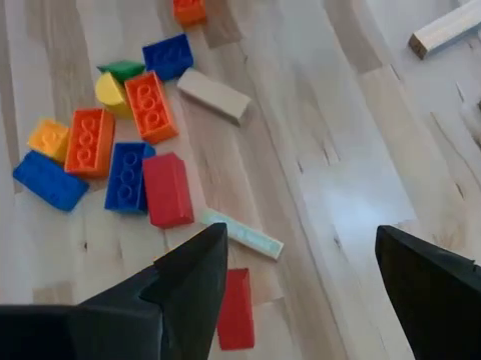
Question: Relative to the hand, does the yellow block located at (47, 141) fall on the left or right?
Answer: left

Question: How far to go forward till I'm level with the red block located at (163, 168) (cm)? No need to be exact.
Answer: 17 cm

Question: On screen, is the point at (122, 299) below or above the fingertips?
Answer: below

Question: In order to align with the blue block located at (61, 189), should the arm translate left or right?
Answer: left

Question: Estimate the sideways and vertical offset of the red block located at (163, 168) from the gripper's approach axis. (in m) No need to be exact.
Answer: left by 0.11 m; down by 0.03 m

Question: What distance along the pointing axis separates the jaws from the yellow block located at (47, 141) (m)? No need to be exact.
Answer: 0.21 m

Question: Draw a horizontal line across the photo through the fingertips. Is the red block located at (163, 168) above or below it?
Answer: above

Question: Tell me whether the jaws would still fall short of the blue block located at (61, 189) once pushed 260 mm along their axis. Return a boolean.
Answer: false

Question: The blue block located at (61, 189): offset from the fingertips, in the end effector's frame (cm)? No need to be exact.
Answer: left by 21 cm; down by 5 cm; forward by 18 cm

